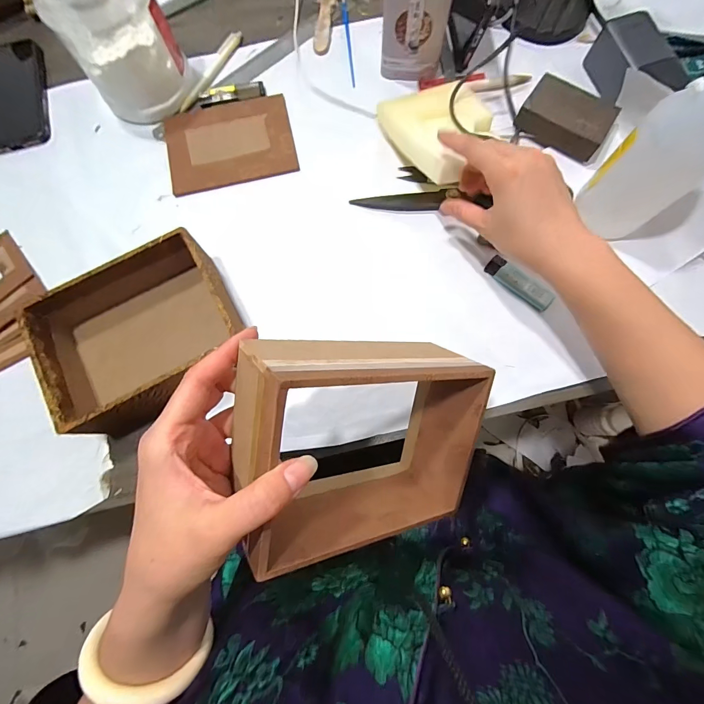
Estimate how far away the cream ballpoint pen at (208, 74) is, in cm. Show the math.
Edge pixels: (240, 31), (184, 112)
True size across the view ≈ 12.9 cm
Size in the image = √((240 - 184)² + (112 - 31)²) = 98 px
Focal length ≈ 360 px
Depth = focal length × true size / size in the image = 360 × 12.9 / 98 = 47.4 cm
